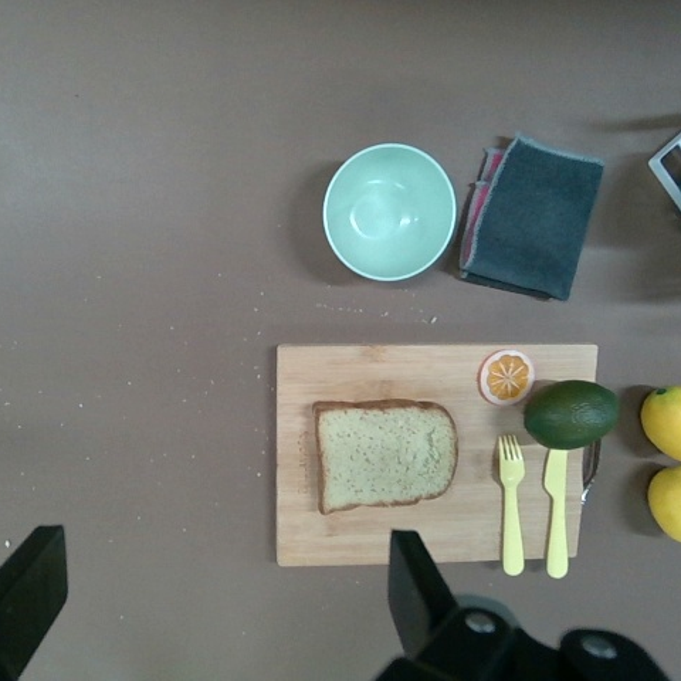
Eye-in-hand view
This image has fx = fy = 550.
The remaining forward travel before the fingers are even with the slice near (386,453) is 0.374 meters.
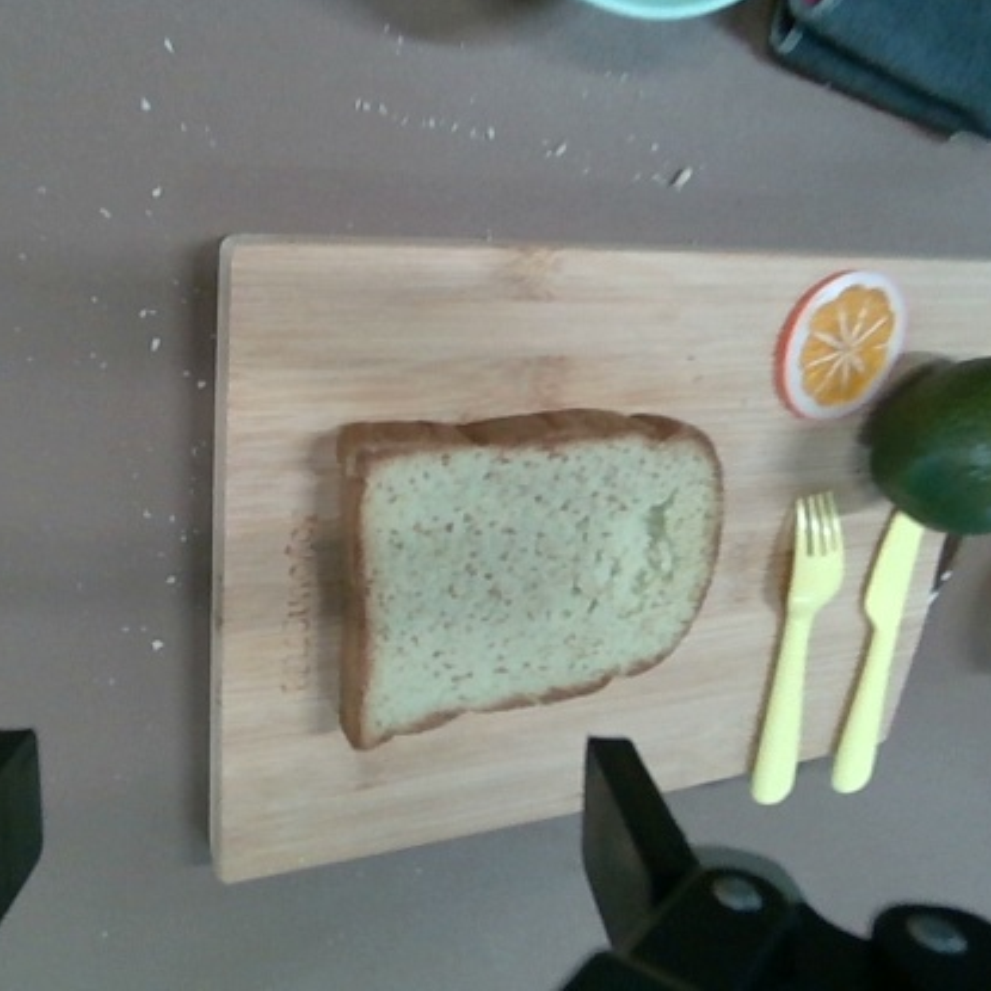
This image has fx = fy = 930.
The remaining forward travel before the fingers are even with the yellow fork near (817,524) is 0.206 meters.
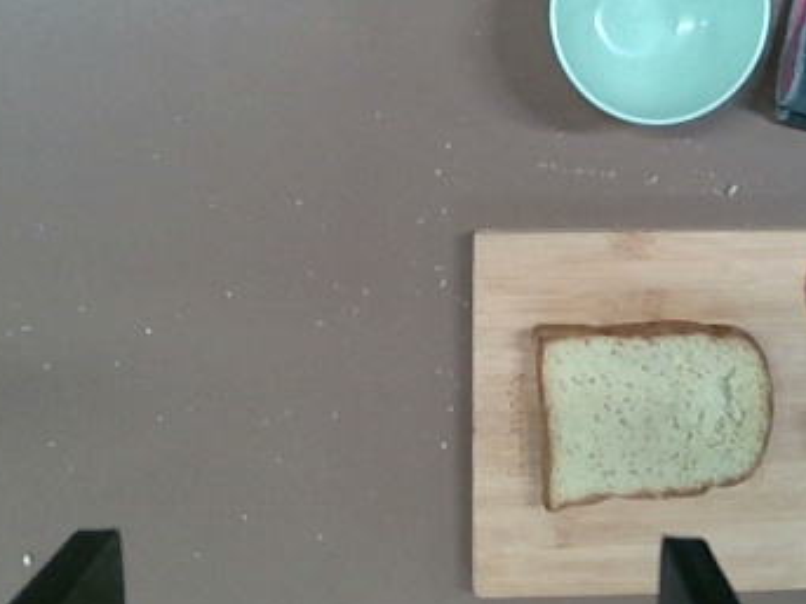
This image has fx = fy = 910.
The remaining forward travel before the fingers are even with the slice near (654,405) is 0.374 meters.
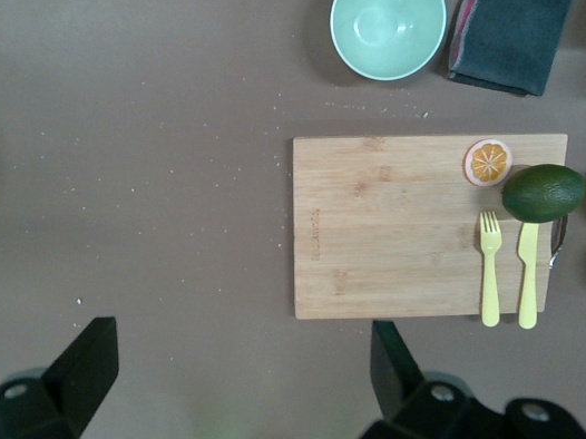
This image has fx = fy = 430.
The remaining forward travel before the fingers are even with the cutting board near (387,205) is 0.361 meters.
